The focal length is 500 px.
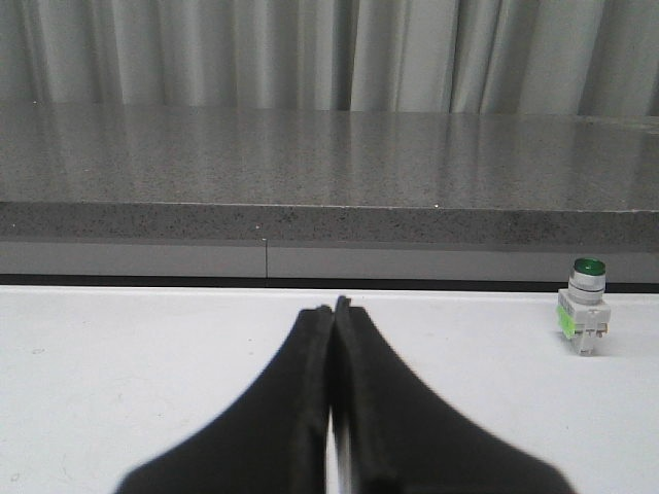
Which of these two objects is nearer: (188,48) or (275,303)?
(275,303)

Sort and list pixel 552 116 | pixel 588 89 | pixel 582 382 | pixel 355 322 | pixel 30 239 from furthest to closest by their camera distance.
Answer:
pixel 588 89
pixel 552 116
pixel 30 239
pixel 582 382
pixel 355 322

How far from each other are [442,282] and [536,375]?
15.8 centimetres

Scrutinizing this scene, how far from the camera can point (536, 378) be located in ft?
1.361

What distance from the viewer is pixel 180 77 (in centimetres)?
109.8

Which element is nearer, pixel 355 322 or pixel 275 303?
pixel 355 322

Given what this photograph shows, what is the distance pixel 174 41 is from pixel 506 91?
721 millimetres

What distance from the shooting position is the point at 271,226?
51.6cm

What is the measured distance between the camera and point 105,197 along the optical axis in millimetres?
521

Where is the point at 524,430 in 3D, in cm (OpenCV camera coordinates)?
(13.8, 14.6, 36.1)

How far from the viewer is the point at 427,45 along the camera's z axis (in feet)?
3.424

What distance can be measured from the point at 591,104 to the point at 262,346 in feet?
3.448

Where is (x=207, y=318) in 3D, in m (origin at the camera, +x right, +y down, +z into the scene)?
(-0.119, 0.091, 0.488)

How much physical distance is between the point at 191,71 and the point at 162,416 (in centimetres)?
86.6

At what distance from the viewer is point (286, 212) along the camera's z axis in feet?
1.674

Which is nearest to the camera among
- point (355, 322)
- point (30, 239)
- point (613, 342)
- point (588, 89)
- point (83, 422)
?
point (355, 322)

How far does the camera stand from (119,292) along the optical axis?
0.530 meters

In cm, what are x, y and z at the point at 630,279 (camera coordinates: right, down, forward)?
(32.5, 6.0, 55.1)

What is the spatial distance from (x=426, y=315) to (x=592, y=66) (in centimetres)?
88.8

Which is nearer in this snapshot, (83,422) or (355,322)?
(355,322)

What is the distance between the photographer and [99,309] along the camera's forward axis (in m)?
0.499

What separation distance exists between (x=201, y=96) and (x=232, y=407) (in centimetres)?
109.6

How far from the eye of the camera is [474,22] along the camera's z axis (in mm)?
1027
